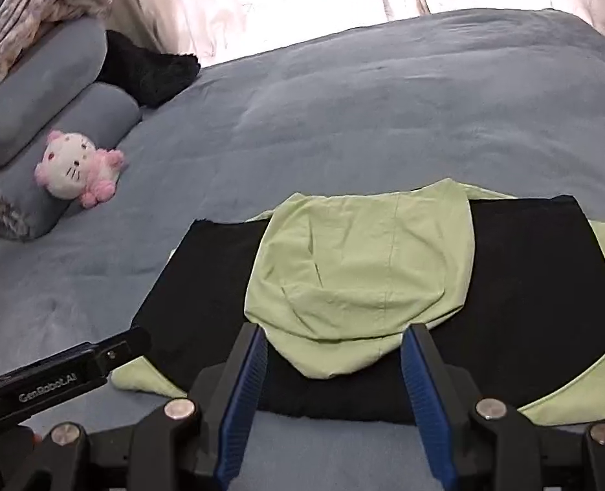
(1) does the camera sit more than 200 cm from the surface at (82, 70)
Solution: No.
